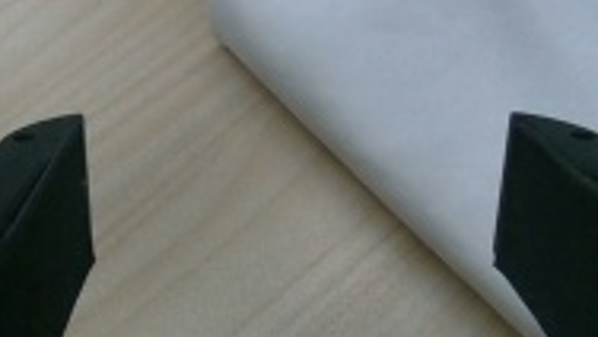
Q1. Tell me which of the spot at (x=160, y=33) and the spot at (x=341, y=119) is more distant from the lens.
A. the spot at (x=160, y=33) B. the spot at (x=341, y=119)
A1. A.

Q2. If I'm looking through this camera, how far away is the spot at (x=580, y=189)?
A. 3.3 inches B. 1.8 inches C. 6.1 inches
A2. A.

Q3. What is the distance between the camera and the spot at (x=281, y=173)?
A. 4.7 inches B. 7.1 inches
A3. B.

